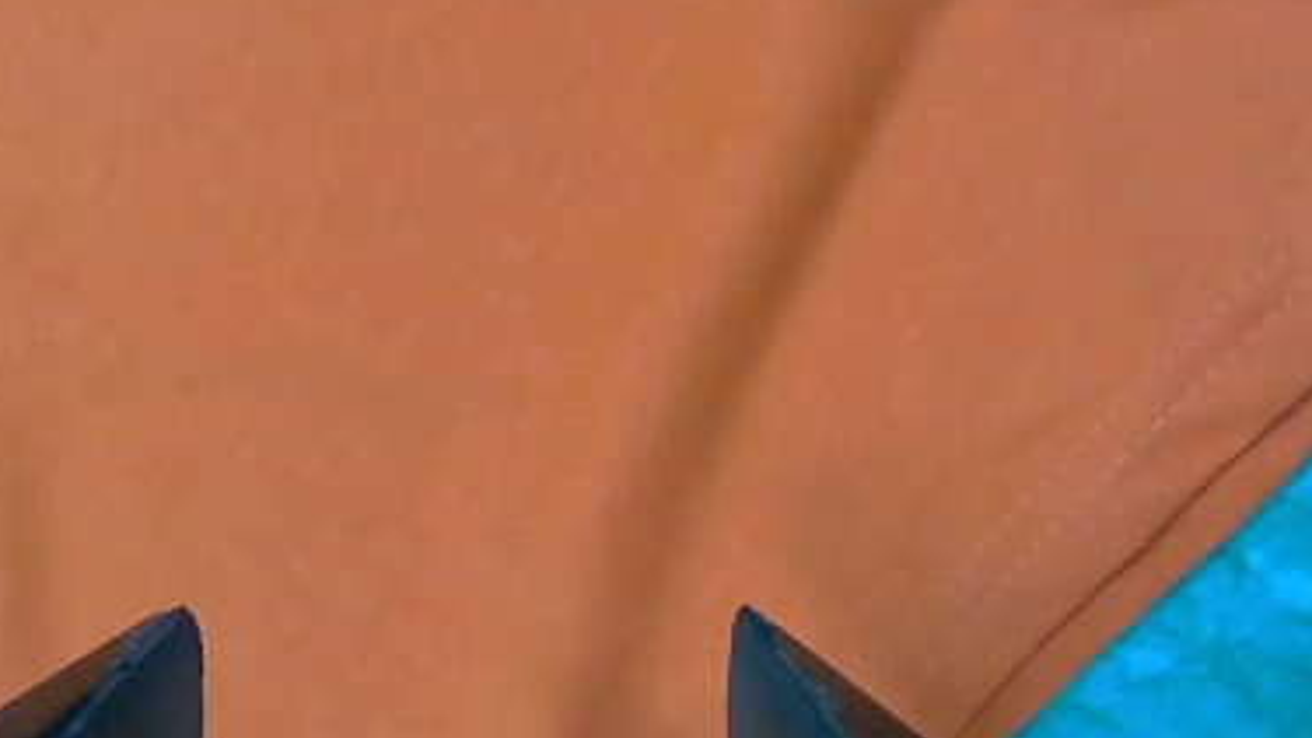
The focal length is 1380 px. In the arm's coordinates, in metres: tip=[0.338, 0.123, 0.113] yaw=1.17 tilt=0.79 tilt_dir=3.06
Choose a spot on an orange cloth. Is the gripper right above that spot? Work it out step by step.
Orange cloth: at (460, 173)
Spot straight below the gripper: (656, 511)
Error right in the image ~ -0.036 m
Error up in the image ~ 0.060 m
Image right, in the arm's axes = (cos(yaw), sin(yaw)) = (cos(1.17), sin(1.17)) = (0.390, 0.921)
Image up, in the arm's axes = (-sin(yaw), cos(yaw)) = (-0.921, 0.390)
Move = error right * image right + error up * image up = -0.036 * (0.390, 0.921) + 0.060 * (-0.921, 0.390) = (-0.069, -0.010) m
Goal = tip + move = (0.338, 0.123) + (-0.069, -0.010) = (0.269, 0.113) m
Length of the move = sqrt((-0.069)**2 + (-0.010)**2) = 0.070 m
Lined up (within 0.02 m)? 0.070 >= 0.02, so no
